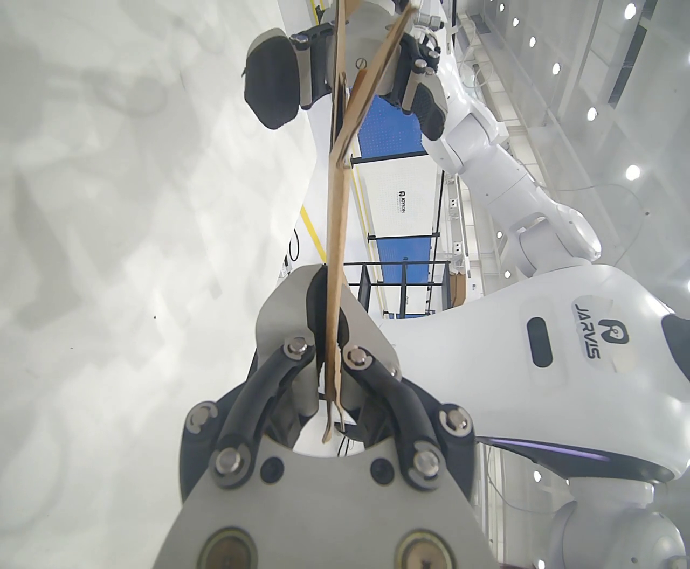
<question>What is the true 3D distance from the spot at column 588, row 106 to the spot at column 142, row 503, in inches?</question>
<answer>around 227.8 inches</answer>
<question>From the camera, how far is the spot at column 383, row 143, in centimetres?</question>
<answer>around 294.0 centimetres</answer>
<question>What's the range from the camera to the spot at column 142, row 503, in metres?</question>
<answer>around 0.215 metres</answer>
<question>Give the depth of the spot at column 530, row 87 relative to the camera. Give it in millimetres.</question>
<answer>around 4285 millimetres</answer>
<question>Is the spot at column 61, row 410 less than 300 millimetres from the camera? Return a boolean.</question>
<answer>true</answer>
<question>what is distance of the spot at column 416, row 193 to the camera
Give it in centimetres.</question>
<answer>around 339.1 centimetres</answer>
